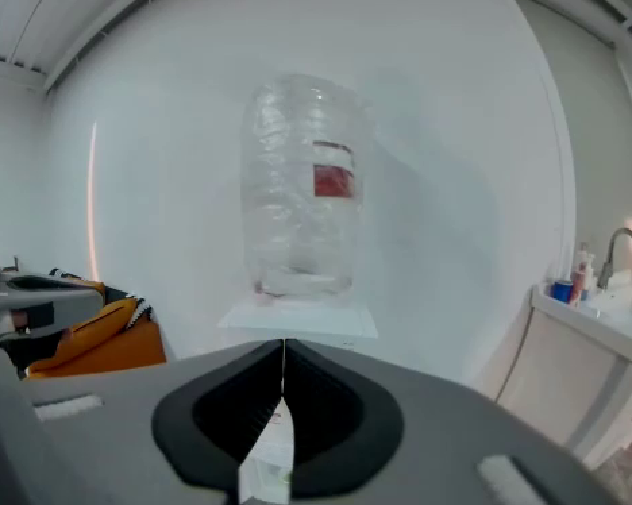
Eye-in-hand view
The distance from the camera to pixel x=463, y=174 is 57 centimetres.
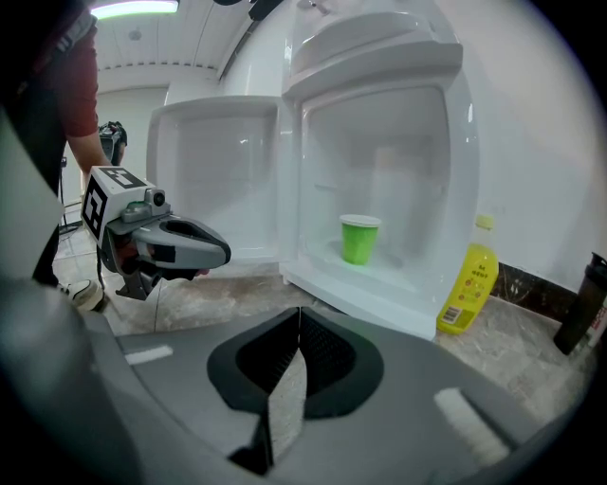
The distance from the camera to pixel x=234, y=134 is 25 centimetres.
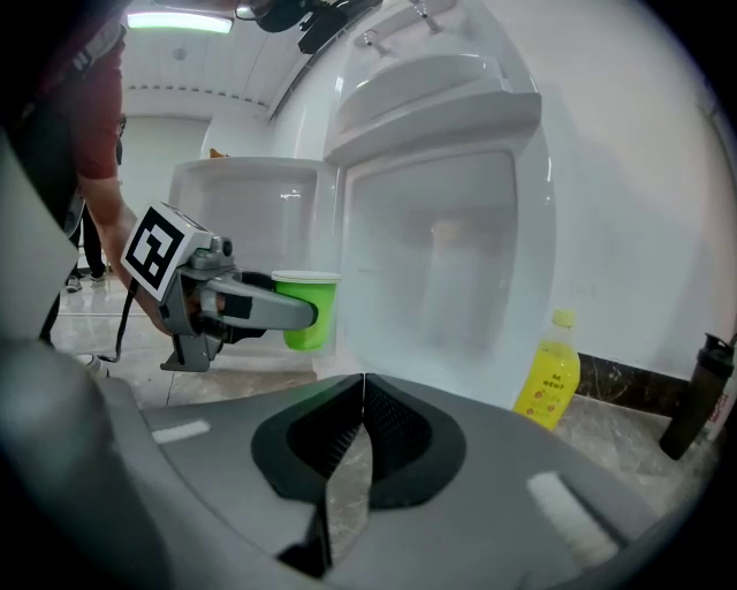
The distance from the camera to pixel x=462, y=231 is 22 centimetres.
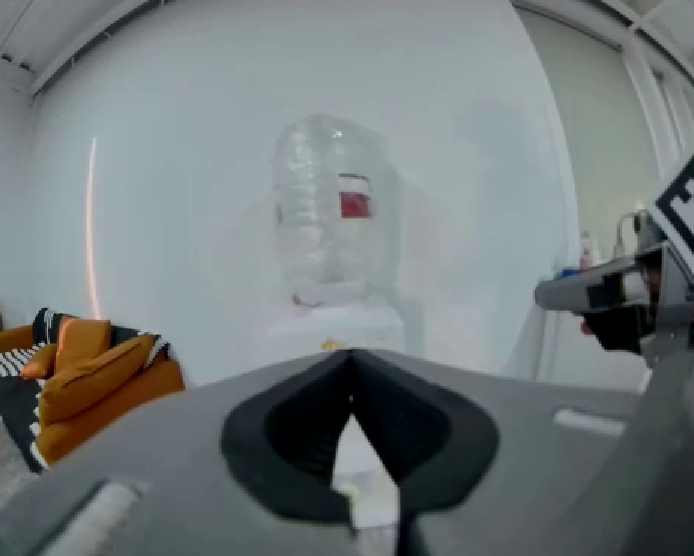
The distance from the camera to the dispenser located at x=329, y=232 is 52 centimetres.
